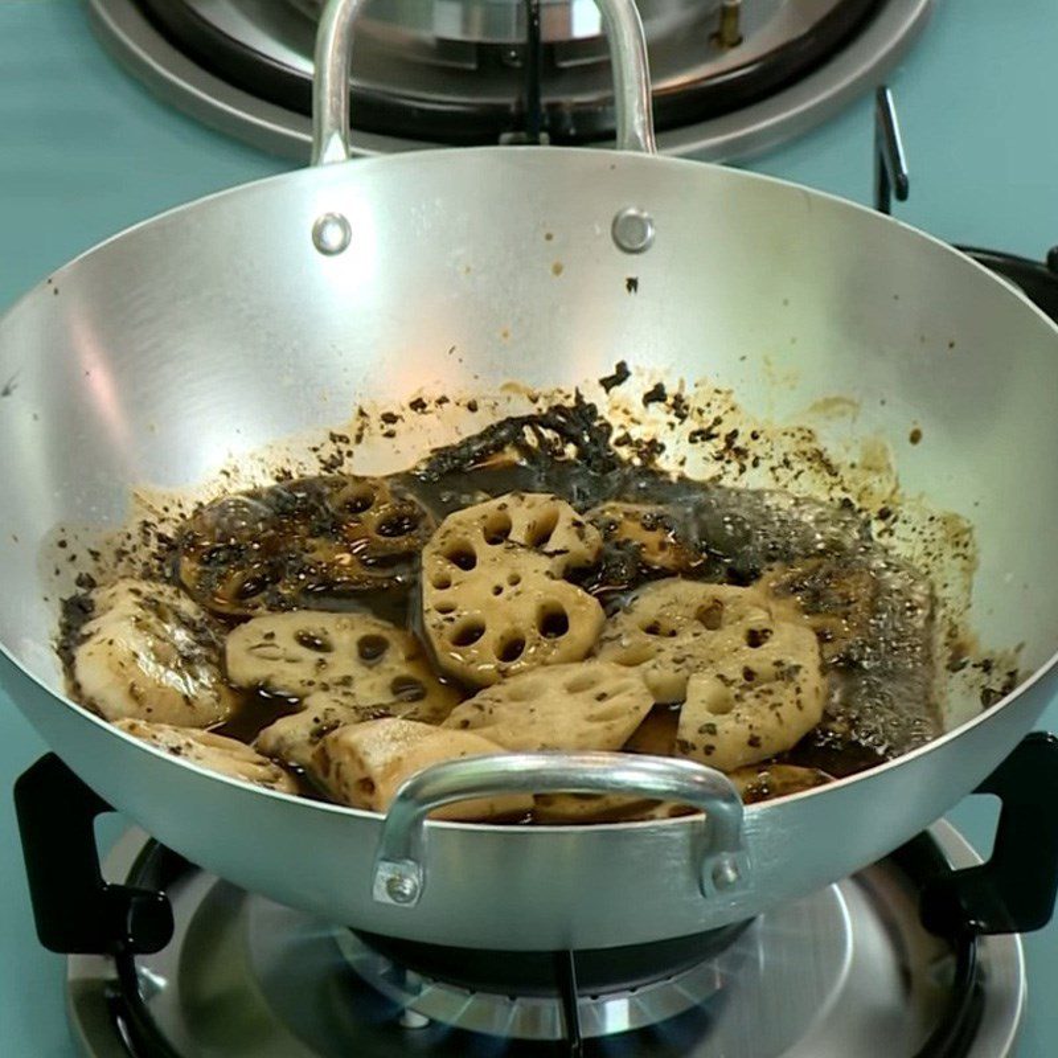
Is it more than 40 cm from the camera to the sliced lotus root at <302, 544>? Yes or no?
yes
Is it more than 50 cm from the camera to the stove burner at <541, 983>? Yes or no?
yes
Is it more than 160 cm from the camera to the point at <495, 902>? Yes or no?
no
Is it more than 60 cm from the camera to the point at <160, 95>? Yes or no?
yes
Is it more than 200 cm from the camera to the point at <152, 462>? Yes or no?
no
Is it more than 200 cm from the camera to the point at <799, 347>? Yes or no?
no
